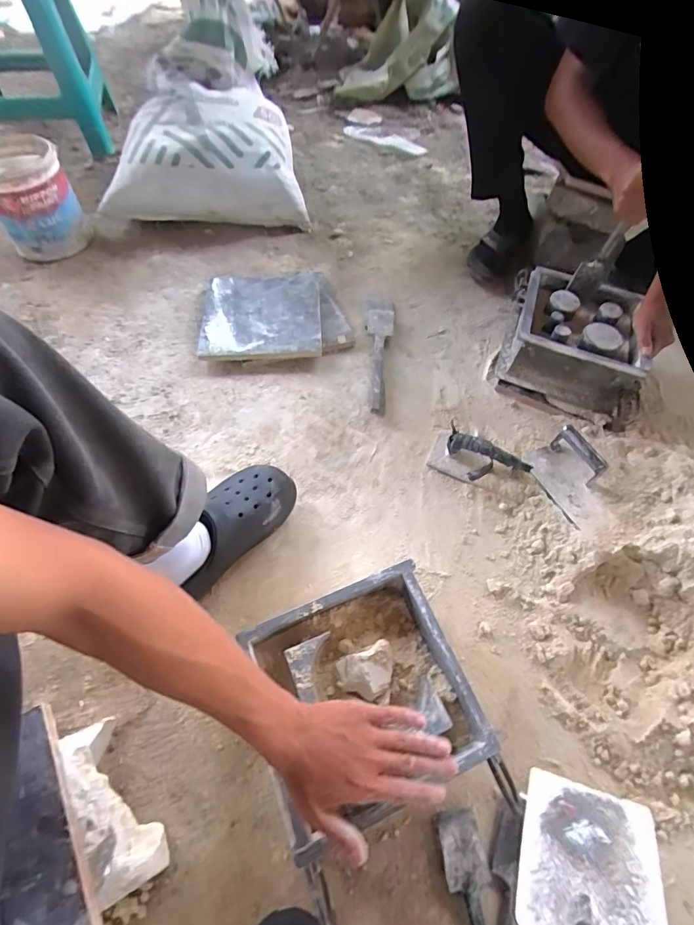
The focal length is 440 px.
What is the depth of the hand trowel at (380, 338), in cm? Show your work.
Edge pixels: (380, 301), (380, 415)
Real size ≈ 24.2 cm
Apparent size = 415 − 301 = 114 px
Depth = focal length × real size ÷ apparent size = 440 × 24.2 ÷ 114 = 93.4 cm
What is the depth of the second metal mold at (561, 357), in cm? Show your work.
Edge pixels: (511, 323), (650, 369)
Real size ≈ 30.3 cm
Apparent size = √((650 − 511)² + (369 − 323)²) = 146 px
Depth = focal length × real size ÷ apparent size = 440 × 30.3 ÷ 146 = 91.3 cm
